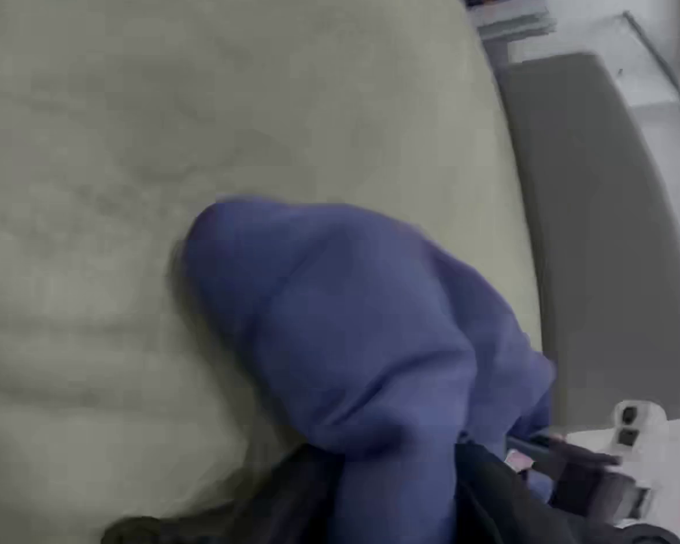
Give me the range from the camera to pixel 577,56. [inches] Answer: Maybe 36.9 in.
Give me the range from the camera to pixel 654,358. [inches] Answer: Maybe 21.7 in.
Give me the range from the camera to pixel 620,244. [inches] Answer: Maybe 27.3 in.
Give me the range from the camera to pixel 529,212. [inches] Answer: Maybe 36.0 in.
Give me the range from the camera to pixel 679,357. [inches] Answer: Maybe 19.8 in.
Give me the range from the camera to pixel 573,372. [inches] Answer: Maybe 27.1 in.
